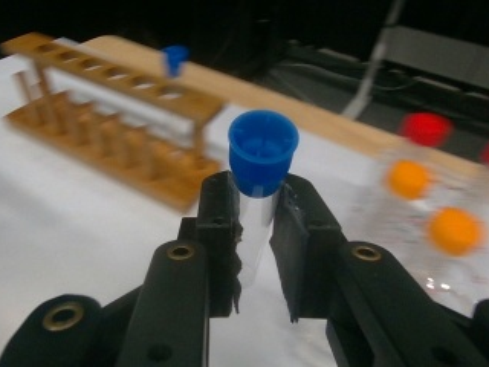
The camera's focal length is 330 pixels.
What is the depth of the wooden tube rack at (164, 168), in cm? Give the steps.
True size ≈ 19.5 cm
Edge pixels: (21, 90), (206, 156)
Apparent size = √((206 - 21)² + (156 - 90)²) = 196 px
Distance from the camera = focal length · true size / apparent size = 330 · 19.5 / 196 = 32.8 cm
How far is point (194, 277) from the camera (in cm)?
6.3
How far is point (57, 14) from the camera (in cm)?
121.2
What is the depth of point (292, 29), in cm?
201.7
